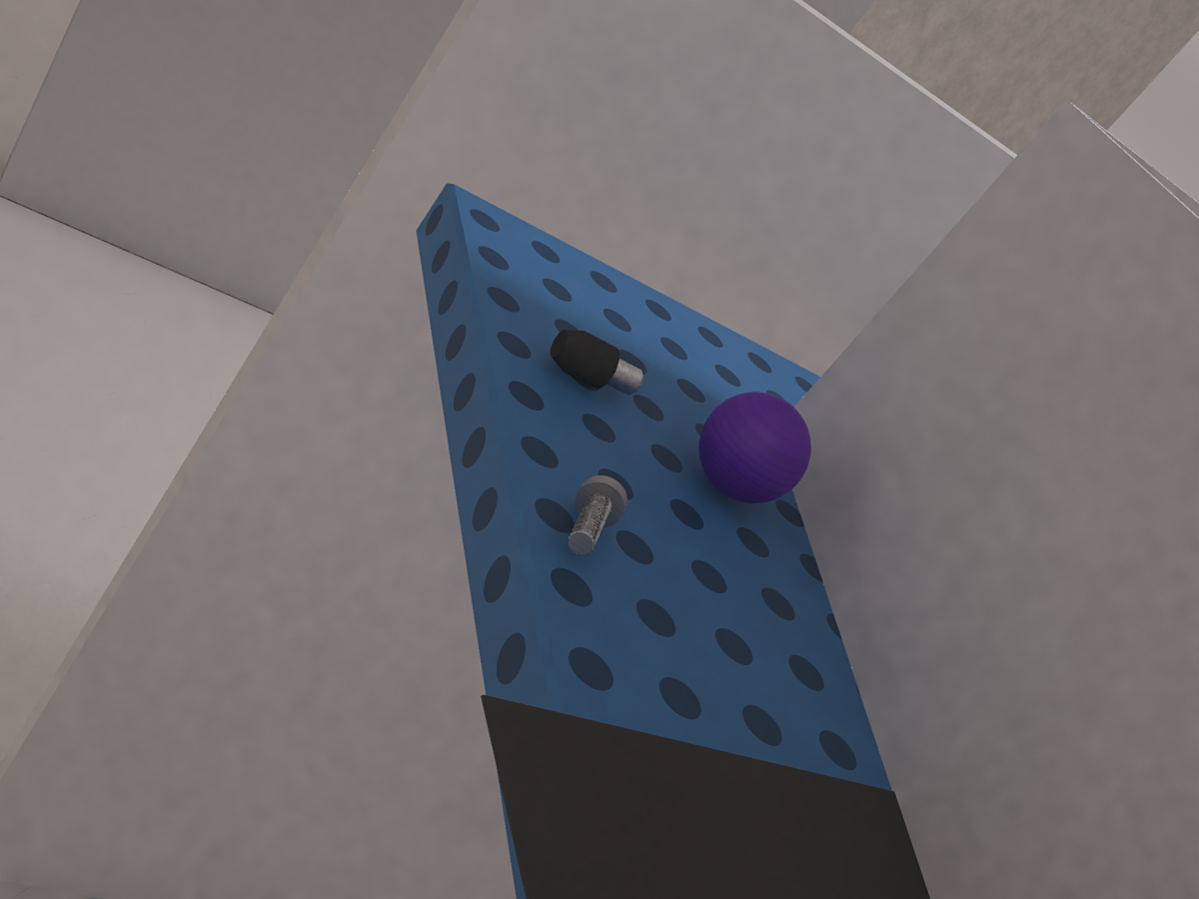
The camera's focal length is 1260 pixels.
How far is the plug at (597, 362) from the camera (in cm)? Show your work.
True span ≈ 3.6 cm
Endpoints: (553, 341), (641, 384)
Apparent span = √((641 - 553)² + (384 - 341)²) = 98 px
Depth = focal length × true span / apparent span = 1260 × 3.6 / 98 = 46.3 cm
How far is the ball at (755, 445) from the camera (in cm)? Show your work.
True span ≈ 3.9 cm
Endpoints: (715, 486), (794, 407)
Apparent span = √((794 - 715)² + (486 - 407)²) = 112 px
Depth = focal length × true span / apparent span = 1260 × 3.9 / 112 = 43.9 cm
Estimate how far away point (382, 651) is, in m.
0.78
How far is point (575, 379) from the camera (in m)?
0.45
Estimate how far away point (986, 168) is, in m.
0.64
